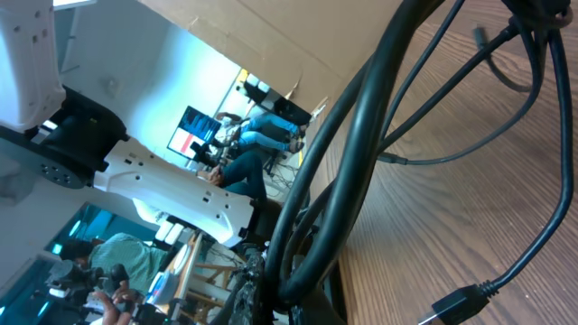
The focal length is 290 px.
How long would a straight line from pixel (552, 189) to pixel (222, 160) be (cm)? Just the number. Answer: 247
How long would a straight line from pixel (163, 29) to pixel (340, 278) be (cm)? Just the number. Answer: 392
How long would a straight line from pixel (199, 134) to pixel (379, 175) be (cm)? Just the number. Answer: 244
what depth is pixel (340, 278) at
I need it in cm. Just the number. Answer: 44
